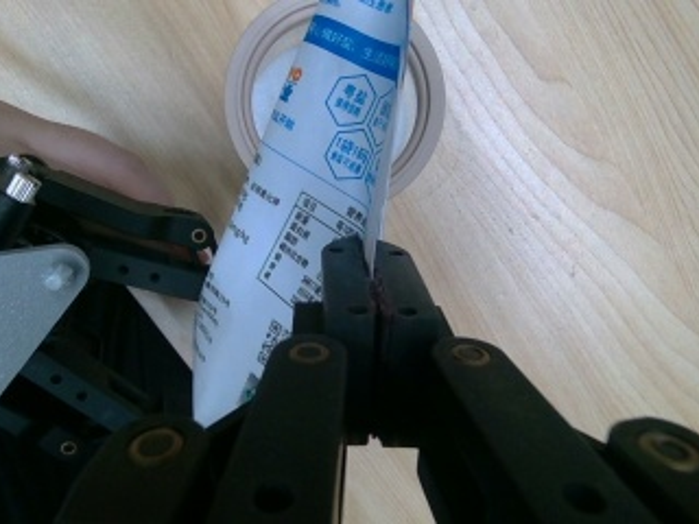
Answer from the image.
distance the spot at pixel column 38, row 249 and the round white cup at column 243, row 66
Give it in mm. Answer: 91 millimetres
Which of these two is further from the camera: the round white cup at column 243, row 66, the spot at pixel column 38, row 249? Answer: the round white cup at column 243, row 66
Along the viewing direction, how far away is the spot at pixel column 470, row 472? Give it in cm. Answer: 6.3 centimetres
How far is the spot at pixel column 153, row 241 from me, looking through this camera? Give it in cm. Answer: 16.1 centimetres
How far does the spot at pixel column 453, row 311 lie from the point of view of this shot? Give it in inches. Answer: 11.0 inches
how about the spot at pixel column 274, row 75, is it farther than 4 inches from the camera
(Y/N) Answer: Y
